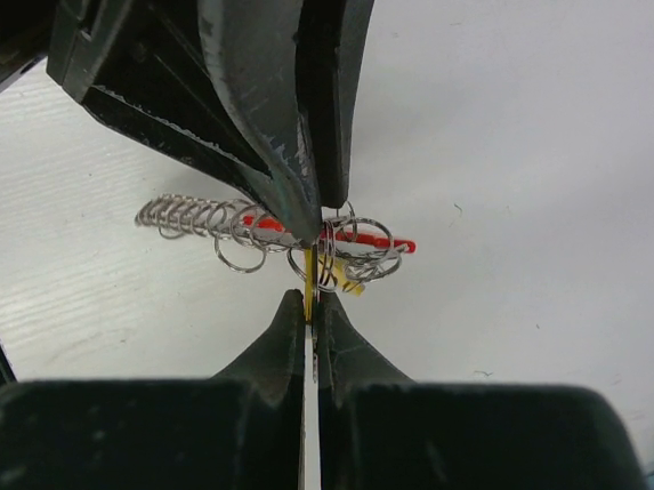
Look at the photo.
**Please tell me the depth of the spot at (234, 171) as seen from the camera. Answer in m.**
Roughly 0.132 m from the viewpoint.

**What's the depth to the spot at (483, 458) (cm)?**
Around 3.1 cm.

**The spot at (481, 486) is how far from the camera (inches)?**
1.2 in or so.

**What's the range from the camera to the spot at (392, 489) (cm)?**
That's 2.9 cm.

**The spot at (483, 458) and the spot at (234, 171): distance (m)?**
I'd say 0.115 m.

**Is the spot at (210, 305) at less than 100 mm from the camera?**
no

